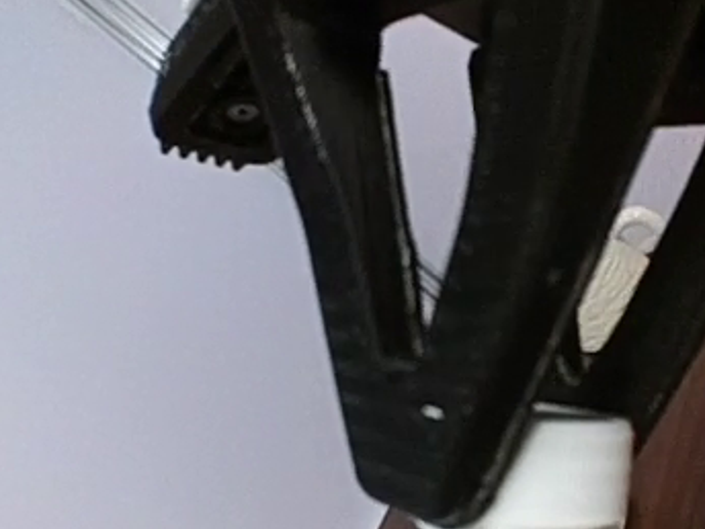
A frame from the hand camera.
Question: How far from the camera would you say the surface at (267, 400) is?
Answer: ~74.4 centimeters

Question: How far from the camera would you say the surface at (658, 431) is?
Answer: ~42.8 centimeters

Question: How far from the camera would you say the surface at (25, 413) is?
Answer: ~62.9 centimeters

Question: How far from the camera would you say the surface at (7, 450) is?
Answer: ~60.6 centimeters

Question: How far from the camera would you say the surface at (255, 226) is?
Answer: ~83.1 centimeters

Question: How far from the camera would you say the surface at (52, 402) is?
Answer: ~64.4 centimeters

